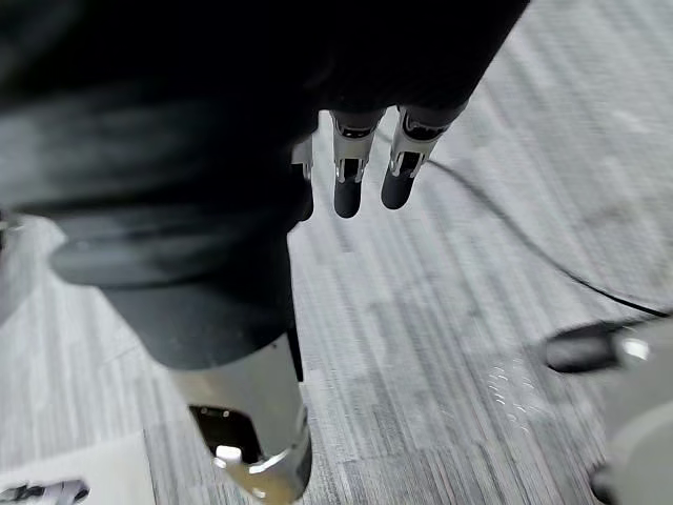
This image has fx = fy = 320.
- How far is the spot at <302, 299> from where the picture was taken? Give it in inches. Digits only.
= 28.1
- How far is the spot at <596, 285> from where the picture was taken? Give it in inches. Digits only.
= 20.6
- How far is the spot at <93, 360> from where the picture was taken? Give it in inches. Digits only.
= 42.3
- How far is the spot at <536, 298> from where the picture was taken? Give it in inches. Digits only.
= 20.7
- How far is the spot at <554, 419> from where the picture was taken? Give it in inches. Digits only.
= 19.5
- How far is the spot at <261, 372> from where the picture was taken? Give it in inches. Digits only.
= 3.1
